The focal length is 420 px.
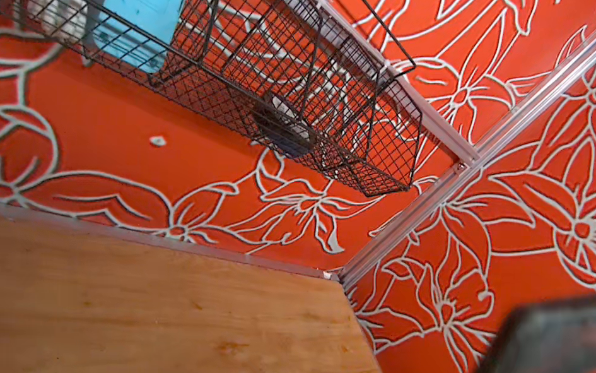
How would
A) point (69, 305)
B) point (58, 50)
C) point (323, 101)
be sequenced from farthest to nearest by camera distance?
1. point (323, 101)
2. point (69, 305)
3. point (58, 50)

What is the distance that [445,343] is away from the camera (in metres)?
0.85

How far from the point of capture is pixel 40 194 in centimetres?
56.0

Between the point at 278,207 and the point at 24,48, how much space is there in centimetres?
43.2

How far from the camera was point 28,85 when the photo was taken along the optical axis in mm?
467

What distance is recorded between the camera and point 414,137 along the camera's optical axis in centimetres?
76.8

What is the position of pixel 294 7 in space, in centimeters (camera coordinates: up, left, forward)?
(18.5, 0.2, 46.5)

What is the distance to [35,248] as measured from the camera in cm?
51.6

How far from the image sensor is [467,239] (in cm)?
86.5

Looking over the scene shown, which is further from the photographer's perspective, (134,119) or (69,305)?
(134,119)

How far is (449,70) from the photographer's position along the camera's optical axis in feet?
2.24

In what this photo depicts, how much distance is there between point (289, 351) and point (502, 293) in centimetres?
42.5

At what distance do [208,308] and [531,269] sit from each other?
587 millimetres

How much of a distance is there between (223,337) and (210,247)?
0.17 metres

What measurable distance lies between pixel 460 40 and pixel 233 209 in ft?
1.47

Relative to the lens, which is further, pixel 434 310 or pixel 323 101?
pixel 434 310

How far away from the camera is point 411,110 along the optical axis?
68.9cm

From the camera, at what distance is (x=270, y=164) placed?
0.68 metres

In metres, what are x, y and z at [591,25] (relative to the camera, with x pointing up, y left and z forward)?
(0.289, -0.562, 0.741)

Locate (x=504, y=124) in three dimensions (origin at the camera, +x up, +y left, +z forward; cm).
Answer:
(12.4, -43.7, 84.7)

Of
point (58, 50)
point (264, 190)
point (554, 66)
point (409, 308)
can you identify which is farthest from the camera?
point (409, 308)

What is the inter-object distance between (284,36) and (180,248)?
35.9 centimetres

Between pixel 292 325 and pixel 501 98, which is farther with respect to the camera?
pixel 501 98
